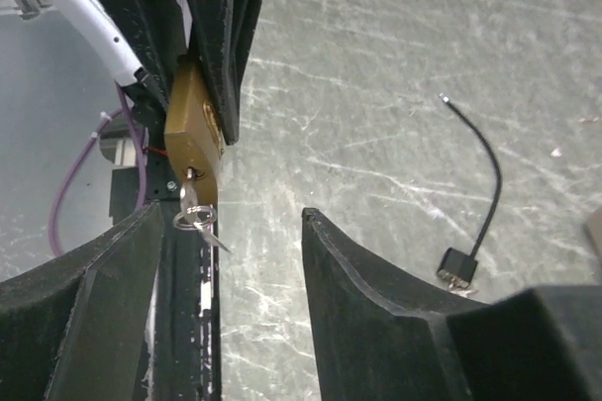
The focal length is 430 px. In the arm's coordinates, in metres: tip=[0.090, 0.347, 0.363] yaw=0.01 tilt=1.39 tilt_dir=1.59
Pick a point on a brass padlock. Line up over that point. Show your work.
Brass padlock: pixel (192, 129)
Where the gripper would land: (262, 342)
Error right in the picture ≈ -0.016 m
Error up in the picture ≈ 0.037 m
Picture right, in the arm's axes = (cos(yaw), sin(yaw)) = (cos(0.01), sin(0.01)) = (1.000, 0.010)
Picture up, in the arm's axes = (-sin(yaw), cos(yaw)) = (-0.010, 1.000)
Move = error right × picture right + error up × picture up = -0.016 × (1.000, 0.010) + 0.037 × (-0.010, 1.000) = (-0.016, 0.037) m
New position = tip + move = (0.090, 0.347) + (-0.016, 0.037) = (0.074, 0.384) m
Distance to move = √((-0.016)² + 0.037²) = 0.040 m
Lined up to begin with (within 0.02 m)? 0.040 ≥ 0.02, so no
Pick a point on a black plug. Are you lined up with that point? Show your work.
Black plug: pixel (457, 266)
Where the gripper would land: (262, 342)
Error right in the picture ≈ 0.213 m
Error up in the picture ≈ 0.071 m
Picture right, in the arm's axes = (cos(yaw), sin(yaw)) = (cos(0.01), sin(0.01)) = (1.000, 0.010)
Picture up, in the arm's axes = (-sin(yaw), cos(yaw)) = (-0.010, 1.000)
Move = error right × picture right + error up × picture up = 0.213 × (1.000, 0.010) + 0.071 × (-0.010, 1.000) = (0.212, 0.073) m
New position = tip + move = (0.090, 0.347) + (0.212, 0.073) = (0.302, 0.420) m
Distance to move = √(0.212² + 0.073²) = 0.224 m
Lined up (within 0.02 m)? 0.224 ≥ 0.02, so no
